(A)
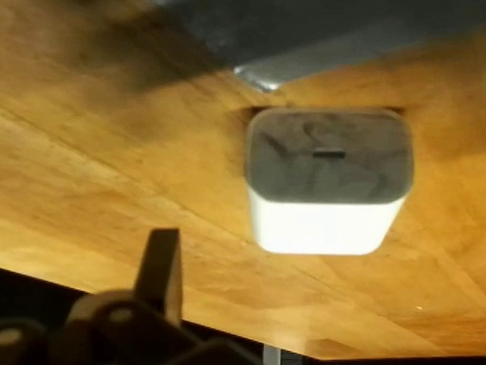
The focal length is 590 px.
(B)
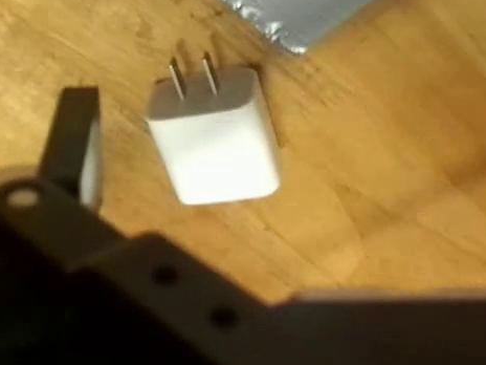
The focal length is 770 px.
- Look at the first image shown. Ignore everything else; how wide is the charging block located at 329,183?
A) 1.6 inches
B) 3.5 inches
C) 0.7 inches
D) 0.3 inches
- A) 1.6 inches
